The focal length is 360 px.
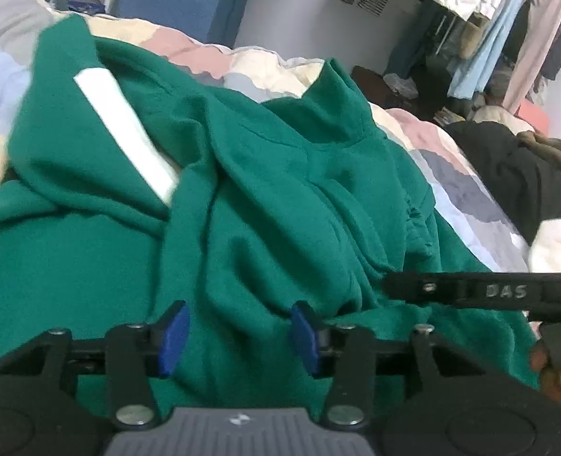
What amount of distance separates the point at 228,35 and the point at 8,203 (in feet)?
7.294

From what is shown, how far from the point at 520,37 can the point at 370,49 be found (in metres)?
1.162

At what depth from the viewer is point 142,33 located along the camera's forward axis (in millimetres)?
614

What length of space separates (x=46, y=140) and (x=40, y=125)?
0.060 ft

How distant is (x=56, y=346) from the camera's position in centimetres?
8.0

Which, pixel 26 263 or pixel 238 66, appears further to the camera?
pixel 238 66

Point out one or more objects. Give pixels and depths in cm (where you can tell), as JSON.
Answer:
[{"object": "large green sweatshirt", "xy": [242, 194]}, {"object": "white lining strip", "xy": [125, 132], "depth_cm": 24.4}]

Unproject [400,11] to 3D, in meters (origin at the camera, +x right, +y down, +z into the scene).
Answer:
(0.893, -1.511, 2.098)

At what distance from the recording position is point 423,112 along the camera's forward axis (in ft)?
6.691

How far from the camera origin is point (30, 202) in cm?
21.1

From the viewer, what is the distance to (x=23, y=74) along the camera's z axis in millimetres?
369

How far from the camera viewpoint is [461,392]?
0.214 ft

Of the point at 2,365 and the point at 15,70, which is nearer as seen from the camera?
the point at 2,365

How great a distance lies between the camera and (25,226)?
20.5 centimetres

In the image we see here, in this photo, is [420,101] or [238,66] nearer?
[238,66]

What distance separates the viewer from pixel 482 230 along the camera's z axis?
544mm

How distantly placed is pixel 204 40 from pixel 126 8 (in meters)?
0.343

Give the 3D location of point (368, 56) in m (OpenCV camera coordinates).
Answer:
(0.676, -1.252, 2.367)
